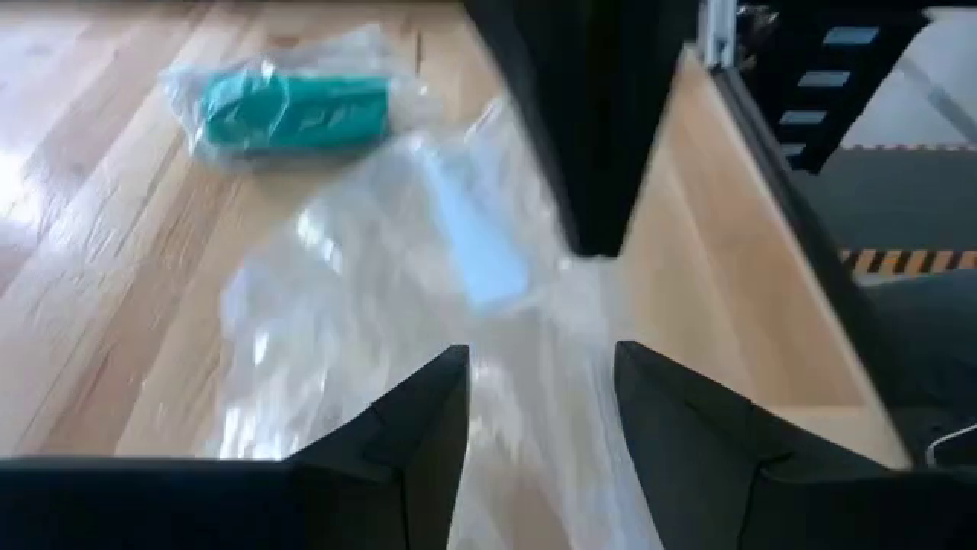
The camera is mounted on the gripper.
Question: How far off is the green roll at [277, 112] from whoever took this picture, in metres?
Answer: ~0.268 metres

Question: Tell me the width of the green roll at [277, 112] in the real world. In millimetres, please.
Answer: ~38 millimetres

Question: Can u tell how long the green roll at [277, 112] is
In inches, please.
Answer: ~3.9 inches

